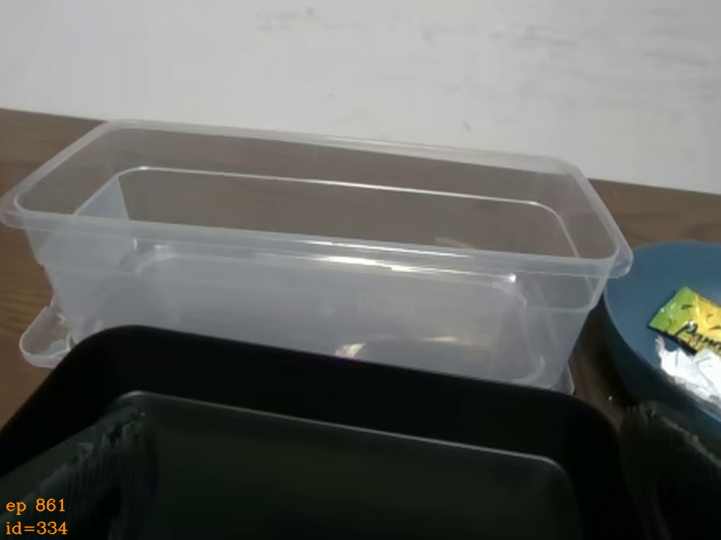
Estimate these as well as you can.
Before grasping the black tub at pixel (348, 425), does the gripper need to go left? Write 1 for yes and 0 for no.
1
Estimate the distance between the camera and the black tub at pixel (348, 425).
29.1cm.
